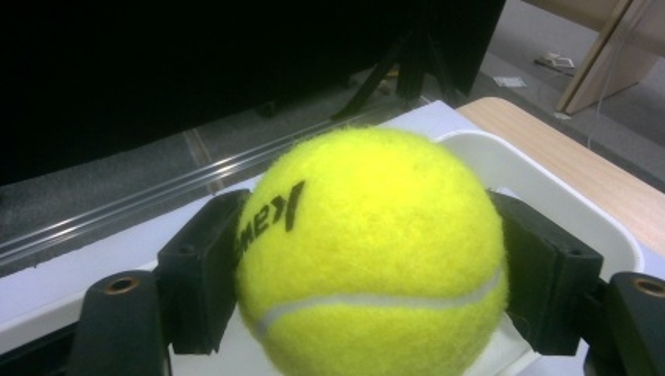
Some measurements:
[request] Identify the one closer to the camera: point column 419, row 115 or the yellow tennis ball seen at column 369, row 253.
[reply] The yellow tennis ball seen at column 369, row 253.
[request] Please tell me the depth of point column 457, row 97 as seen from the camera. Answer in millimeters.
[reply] 1444 mm.
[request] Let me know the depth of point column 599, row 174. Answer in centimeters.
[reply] 33 cm.
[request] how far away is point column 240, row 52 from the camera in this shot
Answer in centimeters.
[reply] 111 cm.
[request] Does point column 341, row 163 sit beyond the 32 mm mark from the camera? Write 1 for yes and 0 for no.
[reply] 1
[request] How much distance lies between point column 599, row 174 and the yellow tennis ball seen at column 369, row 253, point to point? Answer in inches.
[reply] 15 in.
